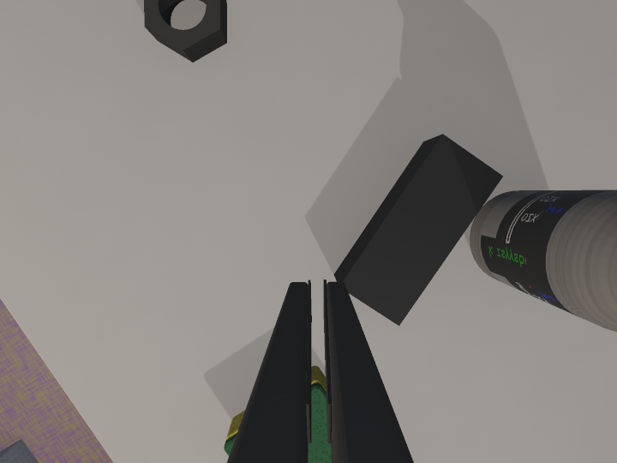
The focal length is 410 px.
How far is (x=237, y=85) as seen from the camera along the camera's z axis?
0.756ft

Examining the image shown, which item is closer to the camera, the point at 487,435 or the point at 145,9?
the point at 145,9

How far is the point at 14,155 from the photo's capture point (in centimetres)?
23.1

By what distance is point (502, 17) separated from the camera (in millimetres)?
231

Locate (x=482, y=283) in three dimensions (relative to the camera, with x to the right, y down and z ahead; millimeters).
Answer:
(105, 31, 246)

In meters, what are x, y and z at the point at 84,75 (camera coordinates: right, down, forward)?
(-0.126, -0.088, 0.228)

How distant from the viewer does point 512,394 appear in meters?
0.253

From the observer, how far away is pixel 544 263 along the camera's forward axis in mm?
169

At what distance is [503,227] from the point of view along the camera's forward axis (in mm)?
206

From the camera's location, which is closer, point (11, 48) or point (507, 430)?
point (11, 48)

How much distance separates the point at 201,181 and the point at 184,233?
0.032 m

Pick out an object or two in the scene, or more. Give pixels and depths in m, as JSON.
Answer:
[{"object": "bottle", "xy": [554, 249], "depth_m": 0.163}, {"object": "block", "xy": [416, 227], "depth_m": 0.209}, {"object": "nut", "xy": [193, 38], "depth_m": 0.208}]

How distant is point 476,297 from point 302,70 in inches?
6.67

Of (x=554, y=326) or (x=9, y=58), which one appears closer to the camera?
(x=9, y=58)

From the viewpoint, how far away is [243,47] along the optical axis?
229 mm

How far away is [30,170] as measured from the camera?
23.2 cm

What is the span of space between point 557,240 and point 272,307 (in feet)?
0.499

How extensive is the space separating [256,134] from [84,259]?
4.93 inches
